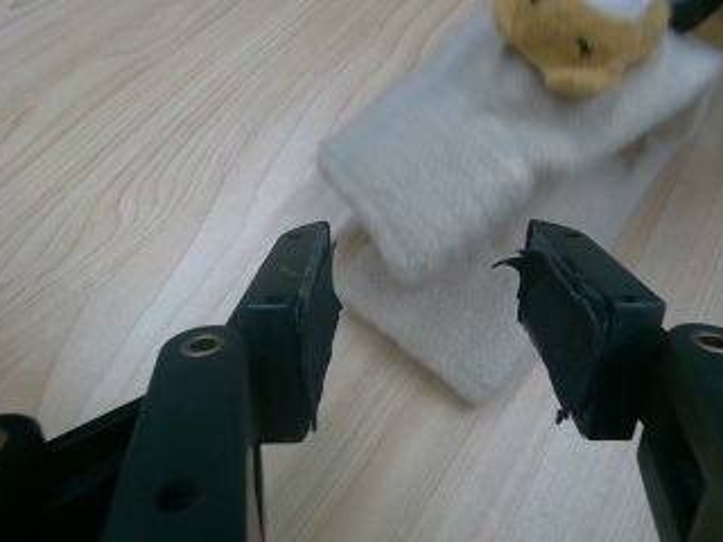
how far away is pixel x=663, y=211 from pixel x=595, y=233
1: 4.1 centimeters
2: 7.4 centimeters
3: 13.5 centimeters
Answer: 1
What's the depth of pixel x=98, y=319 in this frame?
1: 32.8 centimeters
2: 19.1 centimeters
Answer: 2
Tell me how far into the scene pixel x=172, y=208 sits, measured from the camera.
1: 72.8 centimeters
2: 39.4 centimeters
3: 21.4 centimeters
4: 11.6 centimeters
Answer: 3
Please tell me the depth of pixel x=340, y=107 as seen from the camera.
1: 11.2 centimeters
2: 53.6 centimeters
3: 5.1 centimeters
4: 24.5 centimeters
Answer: 4
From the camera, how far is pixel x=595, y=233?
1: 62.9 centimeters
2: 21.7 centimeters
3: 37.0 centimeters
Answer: 2
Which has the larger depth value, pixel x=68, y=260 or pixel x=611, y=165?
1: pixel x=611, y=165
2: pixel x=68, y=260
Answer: 1
